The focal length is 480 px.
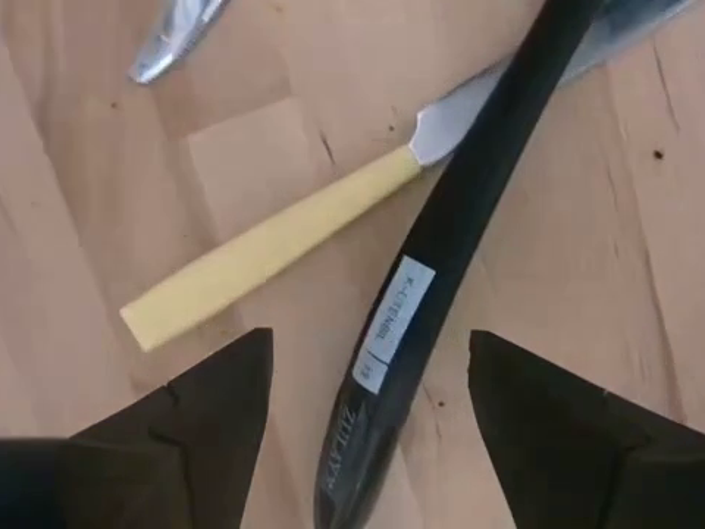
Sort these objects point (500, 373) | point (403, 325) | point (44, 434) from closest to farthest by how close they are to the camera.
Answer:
point (500, 373), point (403, 325), point (44, 434)

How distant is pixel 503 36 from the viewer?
0.475 ft

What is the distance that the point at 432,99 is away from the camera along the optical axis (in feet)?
0.491

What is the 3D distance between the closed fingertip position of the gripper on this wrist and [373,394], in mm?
35

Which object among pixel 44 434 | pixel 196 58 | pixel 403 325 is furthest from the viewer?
pixel 44 434

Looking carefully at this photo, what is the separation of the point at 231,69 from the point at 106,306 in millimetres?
96

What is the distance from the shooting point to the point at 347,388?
146 millimetres

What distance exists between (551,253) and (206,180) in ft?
0.381

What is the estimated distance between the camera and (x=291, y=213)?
0.494 feet

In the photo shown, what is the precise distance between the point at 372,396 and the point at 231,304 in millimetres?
61

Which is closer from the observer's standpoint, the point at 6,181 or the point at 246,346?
the point at 246,346

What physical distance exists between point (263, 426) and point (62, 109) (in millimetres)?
138

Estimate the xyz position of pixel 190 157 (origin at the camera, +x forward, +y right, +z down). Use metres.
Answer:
(0.160, -0.056, -0.036)

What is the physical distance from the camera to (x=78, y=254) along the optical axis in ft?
0.557

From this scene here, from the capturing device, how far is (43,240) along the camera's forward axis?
6.71 inches

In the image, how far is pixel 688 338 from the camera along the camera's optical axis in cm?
15.3

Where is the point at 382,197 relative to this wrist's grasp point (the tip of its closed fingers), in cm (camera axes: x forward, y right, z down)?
(4.0, 0.4, -4.0)

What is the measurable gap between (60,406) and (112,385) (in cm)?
2.5

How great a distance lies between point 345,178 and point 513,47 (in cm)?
6.4

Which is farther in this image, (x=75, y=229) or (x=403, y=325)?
(x=75, y=229)

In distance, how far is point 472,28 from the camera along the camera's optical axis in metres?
0.145

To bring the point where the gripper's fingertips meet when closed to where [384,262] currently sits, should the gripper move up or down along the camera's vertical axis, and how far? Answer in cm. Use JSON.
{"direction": "up", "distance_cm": 2.0}

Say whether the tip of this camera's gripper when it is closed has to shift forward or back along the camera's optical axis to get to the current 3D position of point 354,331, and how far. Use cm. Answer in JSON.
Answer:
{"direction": "forward", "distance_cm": 5.4}

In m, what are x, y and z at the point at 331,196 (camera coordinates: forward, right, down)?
(0.149, -0.007, -0.021)

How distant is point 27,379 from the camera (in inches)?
7.10

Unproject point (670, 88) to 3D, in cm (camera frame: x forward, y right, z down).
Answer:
(14.3, 9.3, -5.2)
